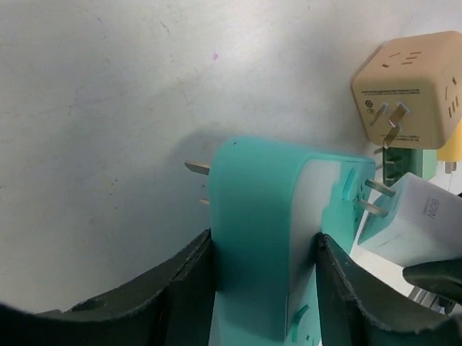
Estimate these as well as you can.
### how far r the fingers from the teal power strip at (277,194)
about 3.9cm

### Can you tell how far the white plug at (418,223) is from the camera?
about 17.0cm

### Estimate the left/right move needed to align the gripper with the white plug at (418,223).
right by 6.9cm

